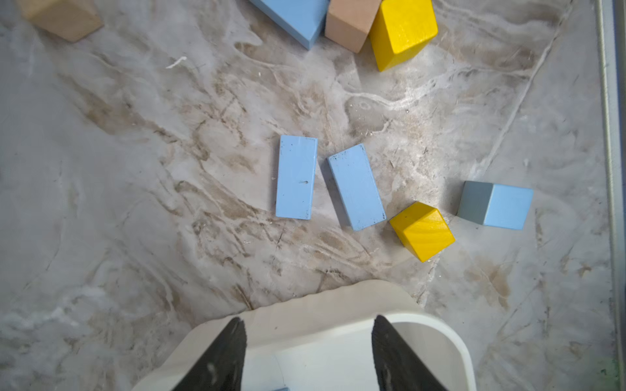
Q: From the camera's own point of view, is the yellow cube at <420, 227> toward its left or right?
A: right
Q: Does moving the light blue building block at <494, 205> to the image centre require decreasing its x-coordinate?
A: yes
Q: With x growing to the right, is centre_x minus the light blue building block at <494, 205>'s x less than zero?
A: yes
